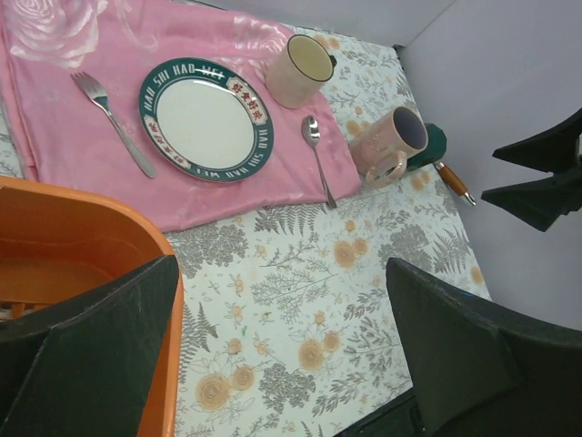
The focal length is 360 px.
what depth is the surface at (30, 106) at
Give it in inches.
15.8 inches

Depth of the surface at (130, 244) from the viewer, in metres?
0.298 metres

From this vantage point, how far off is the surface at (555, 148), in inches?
17.7 inches

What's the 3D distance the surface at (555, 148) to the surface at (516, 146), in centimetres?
4.3 centimetres

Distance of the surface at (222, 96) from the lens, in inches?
21.5 inches

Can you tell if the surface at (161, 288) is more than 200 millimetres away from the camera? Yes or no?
no

